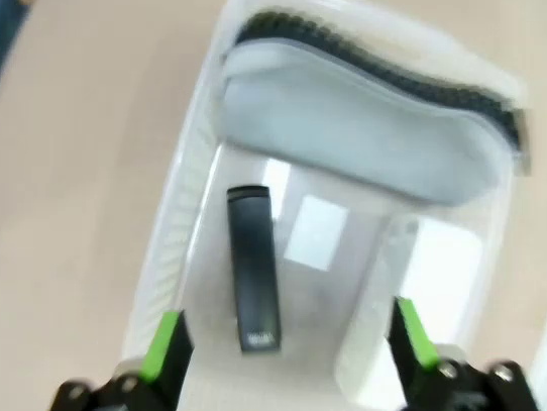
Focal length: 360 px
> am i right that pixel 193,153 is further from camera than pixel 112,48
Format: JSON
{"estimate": false}
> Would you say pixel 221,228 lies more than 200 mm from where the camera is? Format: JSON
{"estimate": true}
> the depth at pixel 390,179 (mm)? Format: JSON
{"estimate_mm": 248}
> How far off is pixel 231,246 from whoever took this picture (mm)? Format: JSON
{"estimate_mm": 250}
